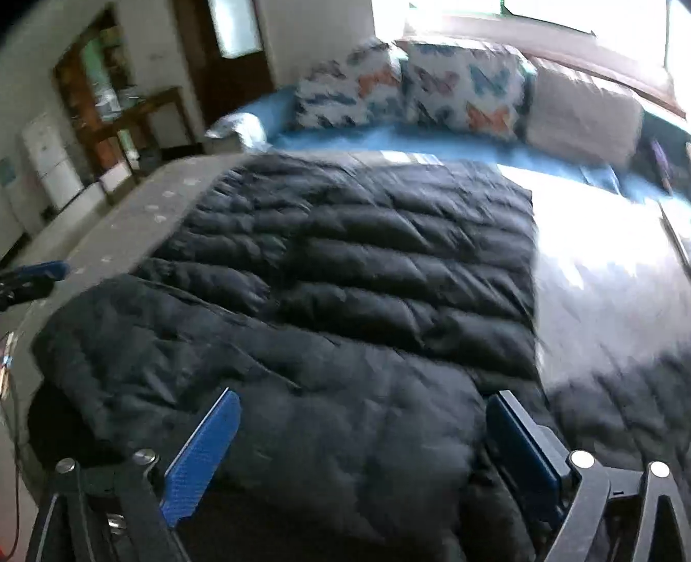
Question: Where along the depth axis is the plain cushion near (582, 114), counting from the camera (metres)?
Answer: 0.923 m

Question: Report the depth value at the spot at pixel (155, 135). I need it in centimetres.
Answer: 219.0 cm

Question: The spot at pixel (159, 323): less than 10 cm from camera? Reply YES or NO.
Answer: NO

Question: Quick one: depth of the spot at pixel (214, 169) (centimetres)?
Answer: 51.1 cm

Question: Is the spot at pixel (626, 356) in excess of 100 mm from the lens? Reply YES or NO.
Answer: YES

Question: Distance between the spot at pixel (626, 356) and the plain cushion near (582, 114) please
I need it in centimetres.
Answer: 132.2 cm

